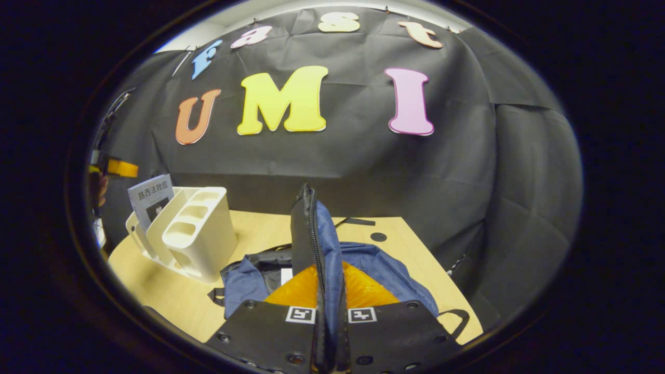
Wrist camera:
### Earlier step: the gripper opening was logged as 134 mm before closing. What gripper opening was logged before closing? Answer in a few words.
134 mm

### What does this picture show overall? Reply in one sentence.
A gripper with orange fingers holds part of a dark blue bag on a wooden table, next to a white holder and in front of a black backdrop with colourful letters.

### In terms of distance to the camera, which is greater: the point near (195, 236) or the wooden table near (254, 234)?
The wooden table.

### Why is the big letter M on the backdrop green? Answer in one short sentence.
The big letter M is actually yellow.

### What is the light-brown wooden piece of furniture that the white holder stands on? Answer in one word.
Table

